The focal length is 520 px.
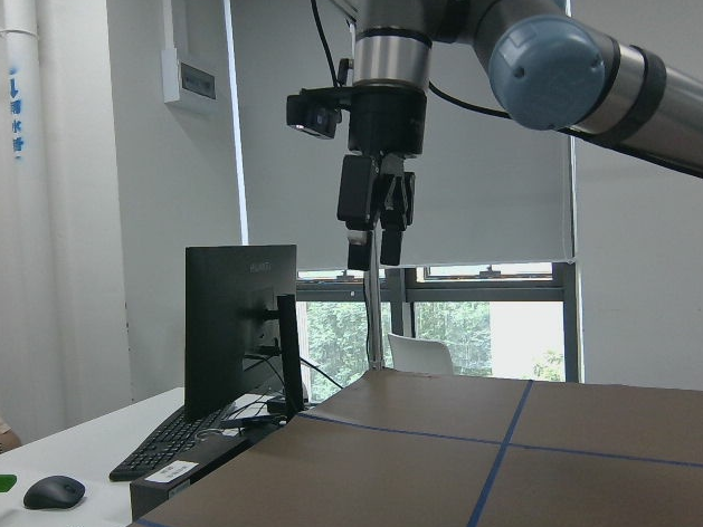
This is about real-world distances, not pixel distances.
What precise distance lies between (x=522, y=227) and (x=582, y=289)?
1.217 feet

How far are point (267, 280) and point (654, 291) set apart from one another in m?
1.655

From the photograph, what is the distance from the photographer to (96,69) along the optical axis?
210.9cm

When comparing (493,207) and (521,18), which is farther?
(493,207)

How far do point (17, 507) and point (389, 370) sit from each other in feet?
2.710

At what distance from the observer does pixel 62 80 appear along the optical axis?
7.132ft

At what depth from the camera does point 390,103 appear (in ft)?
1.528

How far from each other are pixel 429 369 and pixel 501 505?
1351mm

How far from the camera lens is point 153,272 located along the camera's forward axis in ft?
7.459

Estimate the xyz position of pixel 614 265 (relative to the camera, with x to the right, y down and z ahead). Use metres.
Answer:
(1.078, 0.007, 2.126)

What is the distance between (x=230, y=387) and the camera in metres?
1.039

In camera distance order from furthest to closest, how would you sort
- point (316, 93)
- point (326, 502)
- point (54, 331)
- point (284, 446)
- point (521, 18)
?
point (54, 331), point (284, 446), point (326, 502), point (316, 93), point (521, 18)

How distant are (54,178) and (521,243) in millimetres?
2056

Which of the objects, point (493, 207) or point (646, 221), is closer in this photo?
point (646, 221)

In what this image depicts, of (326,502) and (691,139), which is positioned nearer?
(691,139)

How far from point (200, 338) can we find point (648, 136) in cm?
76.0

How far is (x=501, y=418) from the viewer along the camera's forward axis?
0.959 meters

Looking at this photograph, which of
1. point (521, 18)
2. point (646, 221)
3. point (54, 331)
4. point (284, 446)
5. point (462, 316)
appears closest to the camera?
point (521, 18)

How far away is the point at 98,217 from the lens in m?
2.150

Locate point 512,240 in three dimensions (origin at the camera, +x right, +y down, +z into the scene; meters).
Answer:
(0.725, -0.103, 2.339)

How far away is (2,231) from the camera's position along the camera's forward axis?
2211mm

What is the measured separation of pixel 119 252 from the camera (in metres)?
2.126

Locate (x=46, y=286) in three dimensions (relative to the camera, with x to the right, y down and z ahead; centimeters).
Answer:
(-130.1, 9.8, 221.1)
